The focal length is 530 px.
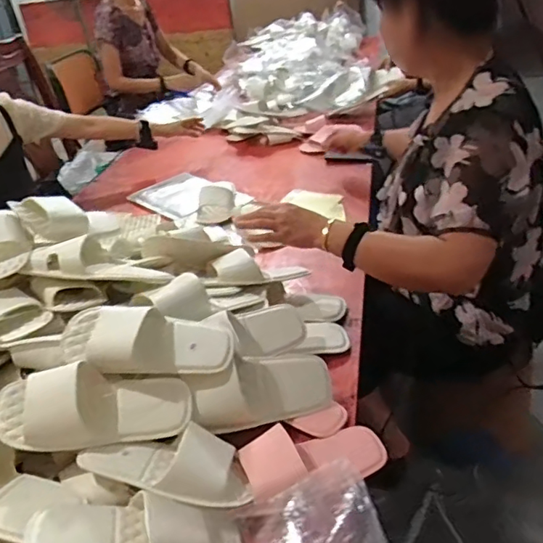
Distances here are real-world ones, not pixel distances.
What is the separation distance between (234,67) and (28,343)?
1.607 m

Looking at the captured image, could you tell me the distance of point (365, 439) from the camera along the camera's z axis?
2.377 ft

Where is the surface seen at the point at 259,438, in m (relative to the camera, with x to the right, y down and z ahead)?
(-0.016, 0.226, 0.711)

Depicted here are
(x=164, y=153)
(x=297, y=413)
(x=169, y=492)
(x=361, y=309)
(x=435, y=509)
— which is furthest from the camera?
(x=164, y=153)

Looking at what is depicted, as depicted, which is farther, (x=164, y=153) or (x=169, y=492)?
(x=164, y=153)

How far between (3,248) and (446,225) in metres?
0.671

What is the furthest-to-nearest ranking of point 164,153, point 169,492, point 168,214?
point 164,153 > point 168,214 > point 169,492

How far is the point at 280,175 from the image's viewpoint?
1.505 m

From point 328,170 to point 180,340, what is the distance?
2.912ft

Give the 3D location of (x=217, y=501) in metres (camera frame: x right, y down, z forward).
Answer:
(-0.065, 0.275, 0.632)

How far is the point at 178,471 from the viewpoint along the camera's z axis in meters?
0.641

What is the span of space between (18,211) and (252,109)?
1062mm

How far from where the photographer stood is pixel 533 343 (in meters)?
1.006

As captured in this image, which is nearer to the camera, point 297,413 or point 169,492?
point 169,492

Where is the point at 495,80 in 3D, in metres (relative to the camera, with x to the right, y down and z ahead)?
(0.353, -0.300, 0.831)

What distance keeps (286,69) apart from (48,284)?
1.368 metres

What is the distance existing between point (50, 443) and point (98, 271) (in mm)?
269

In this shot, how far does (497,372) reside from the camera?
1.088 m

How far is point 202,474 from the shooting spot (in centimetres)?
64.3

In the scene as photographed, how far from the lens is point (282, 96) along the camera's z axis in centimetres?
176.5

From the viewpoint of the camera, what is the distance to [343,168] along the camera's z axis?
1472 mm

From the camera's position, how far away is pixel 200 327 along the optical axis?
29.05 inches

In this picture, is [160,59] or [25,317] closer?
[25,317]
